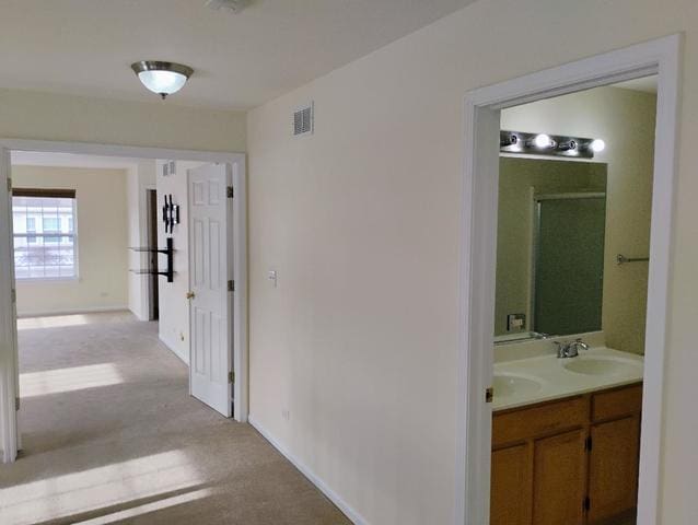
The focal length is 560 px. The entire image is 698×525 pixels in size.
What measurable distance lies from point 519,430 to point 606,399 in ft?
1.96

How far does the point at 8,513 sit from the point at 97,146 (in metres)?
2.32

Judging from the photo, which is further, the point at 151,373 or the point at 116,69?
the point at 151,373

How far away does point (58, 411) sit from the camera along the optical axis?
4.69m

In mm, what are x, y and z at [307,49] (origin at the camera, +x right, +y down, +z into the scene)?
(-201, -1040, 2736)

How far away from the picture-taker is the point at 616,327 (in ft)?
11.5

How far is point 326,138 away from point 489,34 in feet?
4.41

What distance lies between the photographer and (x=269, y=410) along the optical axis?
13.7 feet

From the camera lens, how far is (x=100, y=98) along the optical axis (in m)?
3.86

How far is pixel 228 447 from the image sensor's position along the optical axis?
4.00 meters

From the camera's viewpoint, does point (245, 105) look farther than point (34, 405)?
No

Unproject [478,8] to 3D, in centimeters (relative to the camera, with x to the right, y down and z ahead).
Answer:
(48, -95, 209)

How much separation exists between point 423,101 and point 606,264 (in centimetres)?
182

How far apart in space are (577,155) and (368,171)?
132 centimetres

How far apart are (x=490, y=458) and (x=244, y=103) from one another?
2.94 m

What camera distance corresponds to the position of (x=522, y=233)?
3.21m

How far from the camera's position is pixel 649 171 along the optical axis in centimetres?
360

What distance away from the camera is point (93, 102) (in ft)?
12.6

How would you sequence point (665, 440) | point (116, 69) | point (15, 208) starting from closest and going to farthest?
point (665, 440) → point (116, 69) → point (15, 208)

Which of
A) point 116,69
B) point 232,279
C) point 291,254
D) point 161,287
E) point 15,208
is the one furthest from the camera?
point 15,208

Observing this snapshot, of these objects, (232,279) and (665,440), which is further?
(232,279)

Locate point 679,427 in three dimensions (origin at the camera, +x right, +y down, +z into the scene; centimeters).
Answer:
(88, 44, 148)

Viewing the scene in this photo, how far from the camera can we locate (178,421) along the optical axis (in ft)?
14.7
